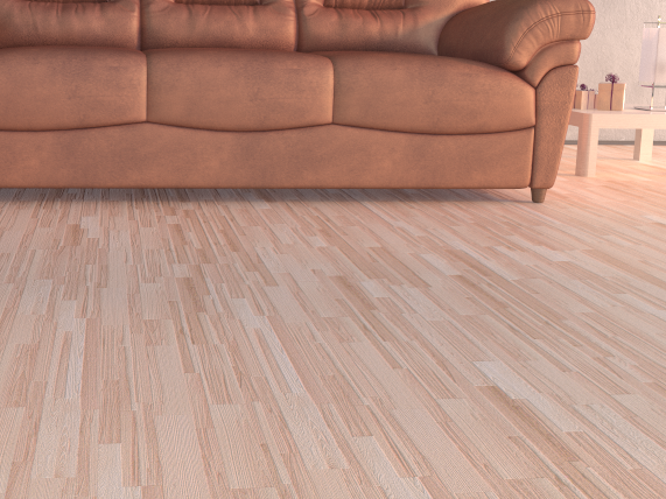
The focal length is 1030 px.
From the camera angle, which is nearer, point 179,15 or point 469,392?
point 469,392

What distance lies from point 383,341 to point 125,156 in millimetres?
1459

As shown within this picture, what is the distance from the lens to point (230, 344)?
1.75m

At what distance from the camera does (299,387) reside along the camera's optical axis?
1553mm

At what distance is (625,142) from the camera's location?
523 centimetres

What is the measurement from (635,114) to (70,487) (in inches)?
128

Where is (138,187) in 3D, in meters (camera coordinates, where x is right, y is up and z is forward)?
(-0.58, 0.19, 3.04)

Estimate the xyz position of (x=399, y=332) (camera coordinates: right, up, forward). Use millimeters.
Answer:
(116, -147, 1860)

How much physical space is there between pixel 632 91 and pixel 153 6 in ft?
8.70

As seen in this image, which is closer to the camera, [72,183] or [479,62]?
[72,183]

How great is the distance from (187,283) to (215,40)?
1633mm

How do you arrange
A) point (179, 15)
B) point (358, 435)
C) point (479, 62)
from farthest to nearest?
1. point (179, 15)
2. point (479, 62)
3. point (358, 435)

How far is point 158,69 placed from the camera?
2983 mm

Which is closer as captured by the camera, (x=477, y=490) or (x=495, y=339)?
(x=477, y=490)

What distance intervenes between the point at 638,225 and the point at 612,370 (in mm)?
1395

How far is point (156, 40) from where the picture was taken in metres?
3.53

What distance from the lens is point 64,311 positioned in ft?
6.20

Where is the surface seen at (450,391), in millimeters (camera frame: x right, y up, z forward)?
(174, -210, 1574)

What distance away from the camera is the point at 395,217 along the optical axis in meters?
3.00

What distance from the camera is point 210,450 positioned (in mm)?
1308

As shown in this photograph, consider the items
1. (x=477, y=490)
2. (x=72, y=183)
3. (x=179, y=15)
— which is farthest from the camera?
(x=179, y=15)

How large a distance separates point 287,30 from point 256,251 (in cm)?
138

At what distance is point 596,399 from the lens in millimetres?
1571
